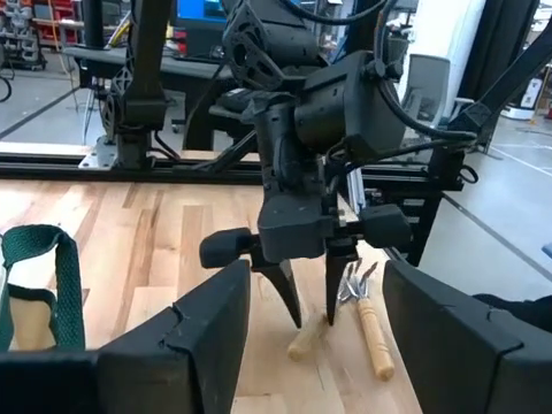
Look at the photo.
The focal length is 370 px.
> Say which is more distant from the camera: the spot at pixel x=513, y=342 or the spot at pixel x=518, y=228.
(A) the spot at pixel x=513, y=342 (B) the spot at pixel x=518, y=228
(B) the spot at pixel x=518, y=228
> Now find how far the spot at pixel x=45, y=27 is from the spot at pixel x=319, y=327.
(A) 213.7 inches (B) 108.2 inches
(A) 213.7 inches
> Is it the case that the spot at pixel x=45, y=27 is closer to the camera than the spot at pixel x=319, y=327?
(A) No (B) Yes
(A) No
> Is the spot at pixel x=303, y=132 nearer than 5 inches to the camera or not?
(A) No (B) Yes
(A) No
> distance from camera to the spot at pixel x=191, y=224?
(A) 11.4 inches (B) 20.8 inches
(B) 20.8 inches
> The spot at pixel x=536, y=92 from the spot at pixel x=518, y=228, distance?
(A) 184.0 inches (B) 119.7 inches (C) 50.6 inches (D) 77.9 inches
(B) 119.7 inches
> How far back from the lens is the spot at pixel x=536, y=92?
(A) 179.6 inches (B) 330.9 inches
(A) 179.6 inches
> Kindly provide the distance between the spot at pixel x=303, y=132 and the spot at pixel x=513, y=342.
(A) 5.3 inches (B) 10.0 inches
(B) 10.0 inches
